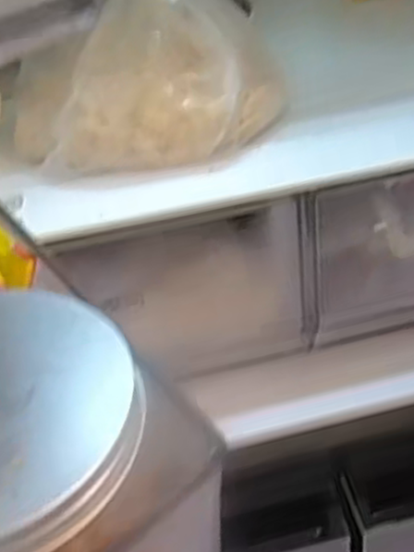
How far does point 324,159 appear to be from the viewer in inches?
25.33

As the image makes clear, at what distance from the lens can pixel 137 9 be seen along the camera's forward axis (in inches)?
23.07

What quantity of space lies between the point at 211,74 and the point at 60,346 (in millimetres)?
393

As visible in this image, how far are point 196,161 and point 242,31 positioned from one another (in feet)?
0.376

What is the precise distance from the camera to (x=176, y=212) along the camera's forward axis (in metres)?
0.613

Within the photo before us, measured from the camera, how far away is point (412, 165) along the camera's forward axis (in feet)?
2.086

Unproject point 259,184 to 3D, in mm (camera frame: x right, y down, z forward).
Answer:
(46, -79, 634)

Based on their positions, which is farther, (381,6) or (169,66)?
(381,6)

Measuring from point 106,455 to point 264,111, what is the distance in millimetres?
478

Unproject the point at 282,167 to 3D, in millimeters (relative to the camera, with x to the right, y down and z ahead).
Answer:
(66, -95, 638)

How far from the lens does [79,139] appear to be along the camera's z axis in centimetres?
59.0

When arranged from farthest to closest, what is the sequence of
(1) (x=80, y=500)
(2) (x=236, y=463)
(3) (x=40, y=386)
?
(2) (x=236, y=463)
(3) (x=40, y=386)
(1) (x=80, y=500)

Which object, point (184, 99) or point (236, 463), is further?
point (236, 463)

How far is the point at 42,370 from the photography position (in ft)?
0.751

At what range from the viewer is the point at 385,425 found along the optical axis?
2.939 feet

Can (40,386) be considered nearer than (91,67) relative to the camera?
Yes

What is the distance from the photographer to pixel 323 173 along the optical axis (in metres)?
0.644

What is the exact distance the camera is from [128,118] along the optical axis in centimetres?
58.6

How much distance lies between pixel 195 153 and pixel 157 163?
3.3 centimetres

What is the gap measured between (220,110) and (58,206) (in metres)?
0.148

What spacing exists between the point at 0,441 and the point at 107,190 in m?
0.409

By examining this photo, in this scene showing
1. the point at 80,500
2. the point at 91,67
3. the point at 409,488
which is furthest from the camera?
the point at 409,488

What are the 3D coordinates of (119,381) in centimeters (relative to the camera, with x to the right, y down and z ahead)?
(-2.6, 3.2, 22.3)
